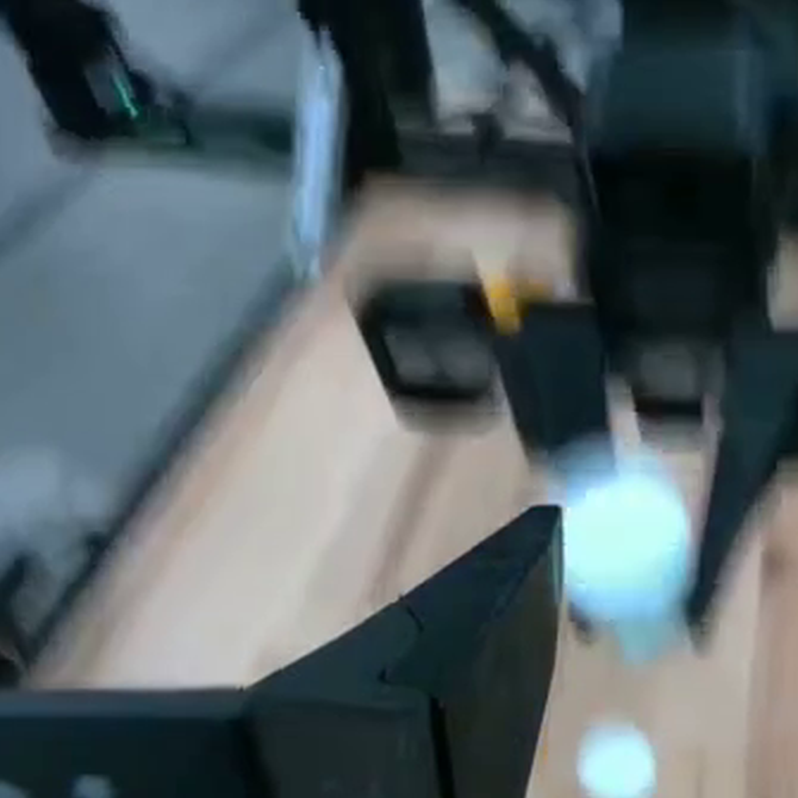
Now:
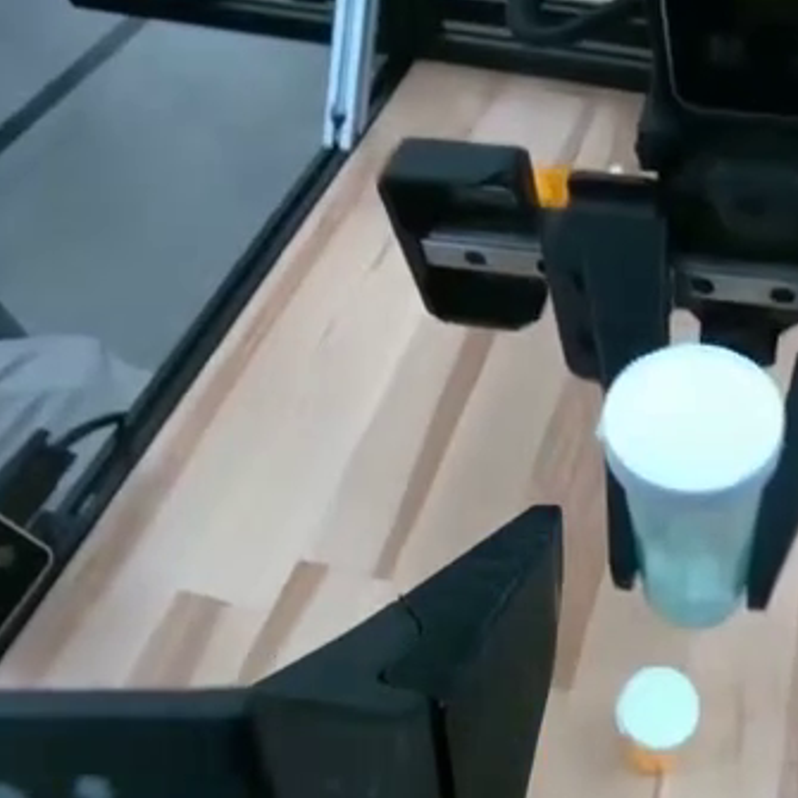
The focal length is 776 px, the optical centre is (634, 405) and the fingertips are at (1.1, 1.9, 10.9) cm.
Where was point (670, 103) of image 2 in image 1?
[600, 239]
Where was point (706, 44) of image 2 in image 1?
[626, 192]
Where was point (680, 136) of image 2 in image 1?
[610, 264]
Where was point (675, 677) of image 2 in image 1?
[627, 736]
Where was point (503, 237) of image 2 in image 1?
[461, 344]
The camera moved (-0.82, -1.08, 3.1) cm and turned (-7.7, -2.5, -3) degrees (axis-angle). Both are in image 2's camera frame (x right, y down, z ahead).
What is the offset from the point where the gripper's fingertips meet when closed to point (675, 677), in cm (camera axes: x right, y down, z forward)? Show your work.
Same point in image 1: (627, 736)
Lens distortion: small
Without the rotation = (627, 736) rotated by (7.7, 2.5, 3) degrees = (647, 619)
Parallax in y = 619 − 677 = -58 px
Pixels from centre = 619 − 405 = 214 px
Depth = (focal length × move down − pixels from centre × move ahead) ÷ parallax = (776 × (-1.08) − 214 × 3.1) ÷ (-58) = (-838.08 − 663.4) ÷ (-58) = -1501.48 ÷ (-58) = 25.9 cm
Right of the camera = (x − centre x) × depth ÷ focal length = (675 − 634) × 25.9 ÷ 776 = 1.4 cm
Down from the camera = (y − centre y) × depth ÷ focal length = (677 − 405) × 25.9 ÷ 776 = 9.1 cm
Offset = (right, down, depth) − fingertips = (1.4, 9.1, 25.9) − (1.1, 1.9, 10.9) = (0.3, 7.2, 15.0) cm
Between the fingers? no
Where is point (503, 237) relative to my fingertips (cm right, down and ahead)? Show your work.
Same point in image 1: (461, 344)
Lens distortion: small
Without the rotation = (461, 344) rotated by (7.7, 2.5, 3) degrees = (499, 230)
Parallax in y = 230 − 237 = -7 px, too small to triangulate
Estimated depth ≈ 20.1 cm
Right of the camera = (x − centre x) × depth ÷ focal length = (503 − 634) × 20.1 ÷ 776 = -3.4 cm
Down from the camera = (y − centre y) × depth ÷ focal length = (237 − 405) × 20.1 ÷ 776 = -4.4 cm
Offset = (right, down, depth) − fingertips = (-3.4, -4.4, 20.1) − (1.1, 1.9, 10.9) = (-4.5, -6.3, 9.2) cm
Between the fingers? no
